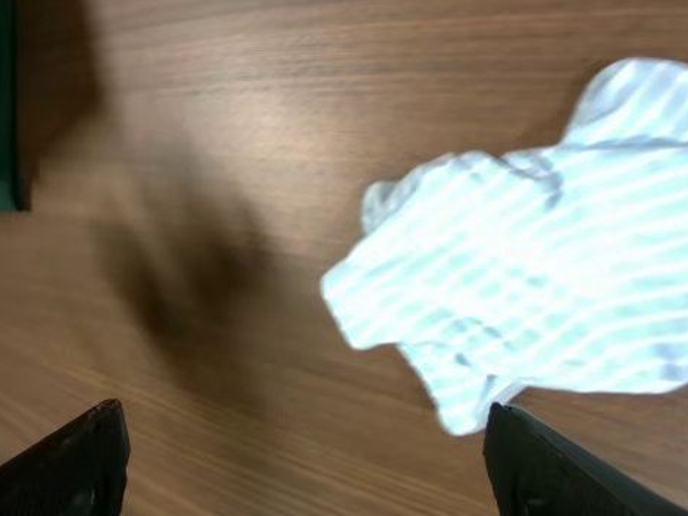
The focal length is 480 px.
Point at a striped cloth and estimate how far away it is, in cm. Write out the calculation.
Location: (572, 266)
Opposite edges: (524, 150), (645, 392)
Size in the image = sqrt((645 - 524)^2 + (392 - 150)^2) = 271 px
Physical size: about 12.2 cm
Distance from the camera = focal length * physical size / size in the image = 480 * 12.2 / 271 = 21.6 cm
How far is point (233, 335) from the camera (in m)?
0.345
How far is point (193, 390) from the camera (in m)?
0.368
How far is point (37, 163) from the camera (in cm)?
42.0
